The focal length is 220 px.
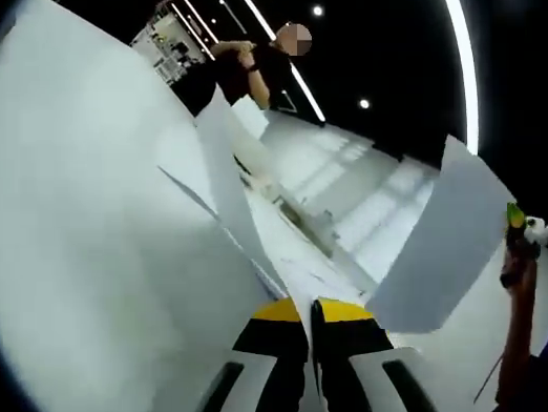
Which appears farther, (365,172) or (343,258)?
(365,172)

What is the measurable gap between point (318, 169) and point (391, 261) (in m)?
2.155

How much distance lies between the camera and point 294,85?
4.713 meters

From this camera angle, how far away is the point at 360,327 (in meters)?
0.075

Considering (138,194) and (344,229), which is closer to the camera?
(138,194)

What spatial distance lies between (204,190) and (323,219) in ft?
8.240

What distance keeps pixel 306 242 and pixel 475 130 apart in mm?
1928

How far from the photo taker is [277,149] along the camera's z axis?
498.8 cm

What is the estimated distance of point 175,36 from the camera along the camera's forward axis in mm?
4377

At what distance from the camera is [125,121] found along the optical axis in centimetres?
19.0

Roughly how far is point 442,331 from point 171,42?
788.4 centimetres

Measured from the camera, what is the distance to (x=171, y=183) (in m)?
0.214

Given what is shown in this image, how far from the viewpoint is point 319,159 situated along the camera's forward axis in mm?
4059

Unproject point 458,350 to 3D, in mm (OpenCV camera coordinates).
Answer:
(1638, 1427, 1186)

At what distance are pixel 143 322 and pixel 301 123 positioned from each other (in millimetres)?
5661

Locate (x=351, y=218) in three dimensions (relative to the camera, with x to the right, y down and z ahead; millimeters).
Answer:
(1076, 176, 2974)

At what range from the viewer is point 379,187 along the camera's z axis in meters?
2.986

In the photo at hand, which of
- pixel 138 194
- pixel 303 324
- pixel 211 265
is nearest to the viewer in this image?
pixel 303 324

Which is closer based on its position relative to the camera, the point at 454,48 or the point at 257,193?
the point at 257,193

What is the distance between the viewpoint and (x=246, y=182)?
2.781 feet

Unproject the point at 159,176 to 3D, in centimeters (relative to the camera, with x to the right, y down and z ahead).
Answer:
(-11.4, -2.7, 19.6)

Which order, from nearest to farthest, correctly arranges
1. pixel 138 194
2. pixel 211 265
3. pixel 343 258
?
1. pixel 138 194
2. pixel 211 265
3. pixel 343 258

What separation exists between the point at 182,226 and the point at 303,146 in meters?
4.627
